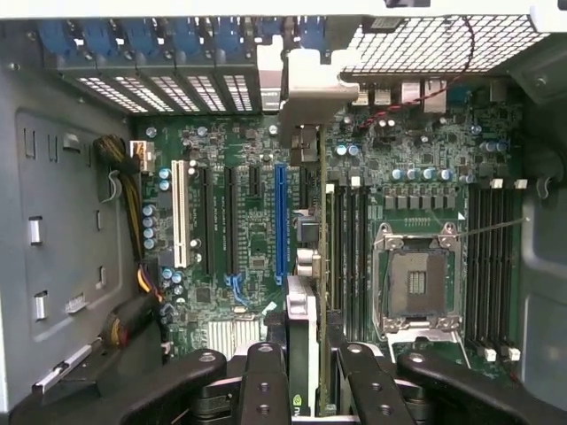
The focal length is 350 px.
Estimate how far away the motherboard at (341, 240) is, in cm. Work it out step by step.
Actual size ≈ 31.8 cm
Edges: (145, 250), (518, 232)
Size in the image = √((518 − 145)² + (250 − 232)²) = 373 px
Depth = focal length × actual size ÷ size in the image = 350 × 31.8 ÷ 373 = 29.8 cm
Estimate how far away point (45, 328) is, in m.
0.178
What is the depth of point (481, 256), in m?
0.295
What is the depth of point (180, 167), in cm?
27.5
